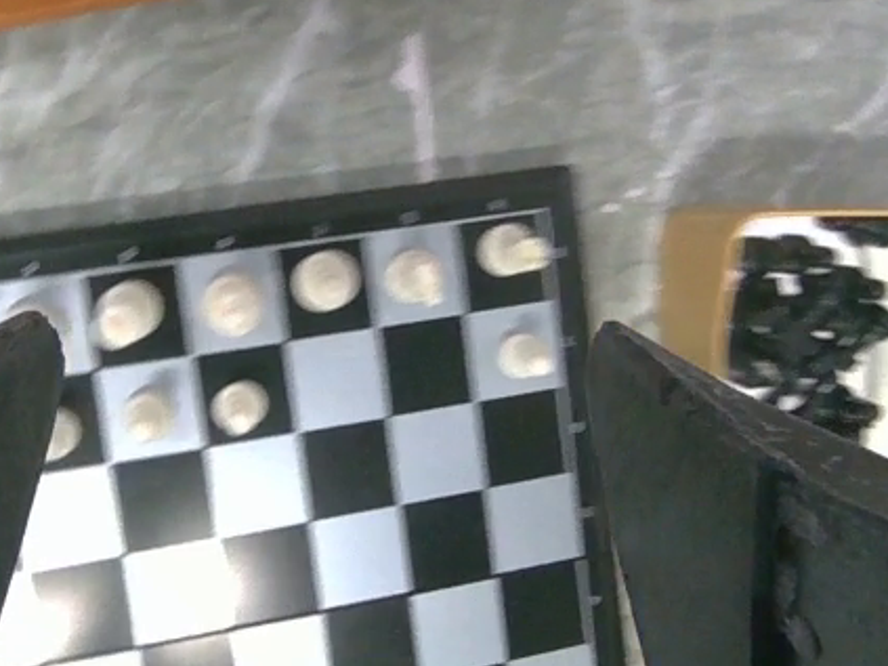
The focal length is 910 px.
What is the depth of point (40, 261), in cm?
29.5
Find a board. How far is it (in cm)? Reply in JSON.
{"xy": [336, 566], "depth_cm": 31.4}
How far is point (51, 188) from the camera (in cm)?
31.0
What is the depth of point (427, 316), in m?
0.315
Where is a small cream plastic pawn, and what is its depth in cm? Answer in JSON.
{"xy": [511, 251], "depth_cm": 31.7}
